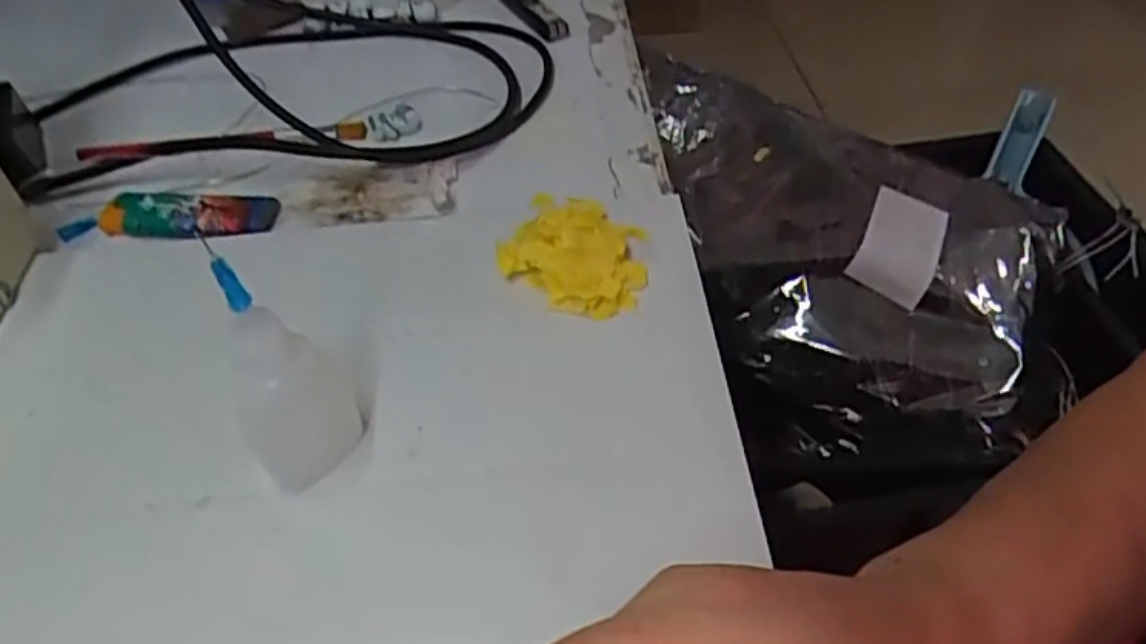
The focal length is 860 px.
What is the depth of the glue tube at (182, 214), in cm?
39.0
